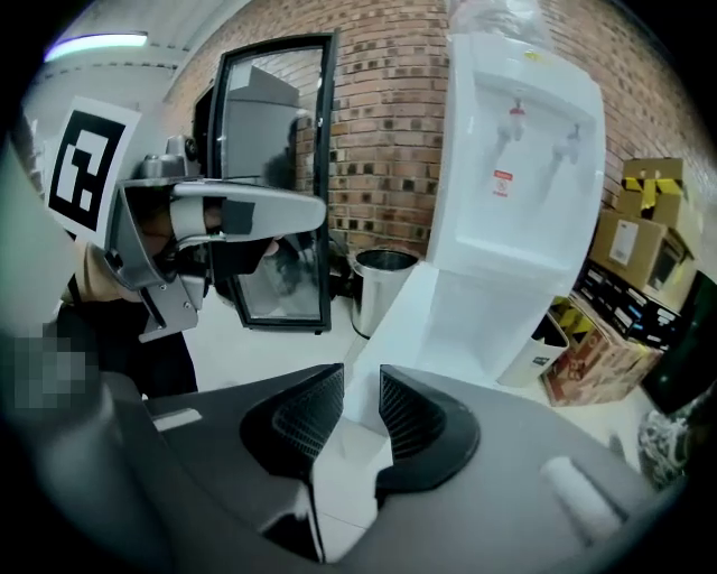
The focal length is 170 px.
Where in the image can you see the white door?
(415,326)

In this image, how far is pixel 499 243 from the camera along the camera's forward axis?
0.25 m

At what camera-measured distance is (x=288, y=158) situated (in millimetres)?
409

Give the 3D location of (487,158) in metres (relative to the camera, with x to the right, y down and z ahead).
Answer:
(0.208, -0.203, 0.199)

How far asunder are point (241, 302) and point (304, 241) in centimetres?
35.4

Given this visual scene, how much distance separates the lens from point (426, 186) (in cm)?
56.5

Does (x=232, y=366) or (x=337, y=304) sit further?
(x=337, y=304)

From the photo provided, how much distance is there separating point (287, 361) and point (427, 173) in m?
0.86

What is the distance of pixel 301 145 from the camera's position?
388mm

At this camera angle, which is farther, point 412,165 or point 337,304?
point 337,304

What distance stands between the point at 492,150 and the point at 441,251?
0.642 ft

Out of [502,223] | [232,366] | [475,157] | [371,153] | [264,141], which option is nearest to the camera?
[475,157]

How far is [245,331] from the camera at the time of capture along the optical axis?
25.63 inches

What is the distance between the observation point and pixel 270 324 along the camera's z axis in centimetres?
62.4

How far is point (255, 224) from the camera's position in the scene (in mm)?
92

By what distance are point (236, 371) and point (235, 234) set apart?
2.132 feet

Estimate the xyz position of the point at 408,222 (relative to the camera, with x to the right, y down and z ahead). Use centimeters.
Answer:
(19.4, -24.6, 65.2)

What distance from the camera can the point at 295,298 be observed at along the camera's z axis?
1.988 ft
